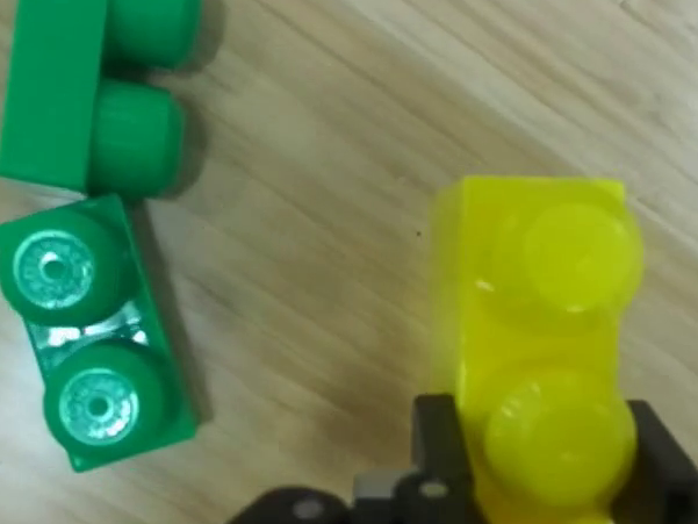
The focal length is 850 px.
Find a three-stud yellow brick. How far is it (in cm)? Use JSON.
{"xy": [547, 329], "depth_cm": 15.7}
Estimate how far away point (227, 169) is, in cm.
22.6
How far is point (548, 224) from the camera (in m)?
0.151
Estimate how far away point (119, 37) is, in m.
0.199
